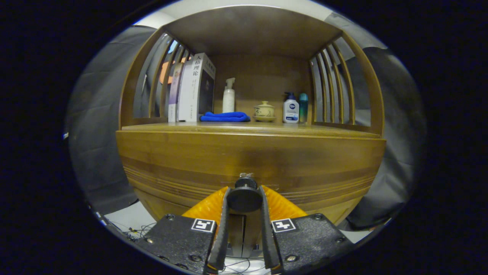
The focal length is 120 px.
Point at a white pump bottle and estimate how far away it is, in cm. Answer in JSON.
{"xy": [291, 109], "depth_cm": 43.0}
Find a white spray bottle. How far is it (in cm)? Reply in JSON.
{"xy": [228, 97], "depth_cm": 41.7}
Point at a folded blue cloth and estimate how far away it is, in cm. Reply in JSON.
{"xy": [225, 117], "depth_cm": 34.0}
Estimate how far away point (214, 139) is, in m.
0.138
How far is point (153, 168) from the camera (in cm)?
14.8
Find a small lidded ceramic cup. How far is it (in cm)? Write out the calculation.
Location: (264, 111)
Endpoints: (254, 110), (274, 111)
Size in pixels = √((274 - 254)² + (111 - 110)²) = 20 px
Real size ≈ 6.7 cm
Distance from the camera = focal length · real size / size in pixels = 120 · 6.7 / 20 = 40.2 cm
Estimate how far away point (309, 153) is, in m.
0.136
